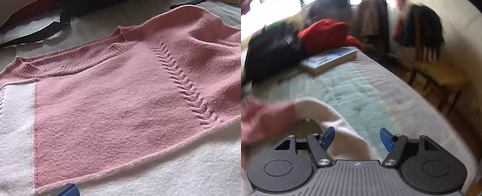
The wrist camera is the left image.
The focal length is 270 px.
Q1. What's the distance to the sweater at pixel <149, 112> from the camera position?
A1. 10.6 in

Q2. Say the depth of pixel <119, 165>.
A2. 8.8 in

Q3. Determine the distance from pixel <199, 36> to the sweater at pixel <149, 112>.
A3. 6.1 in

Q4. Check whether the distance from the camera to pixel <199, 36> exceeds 7 in.
A4. yes

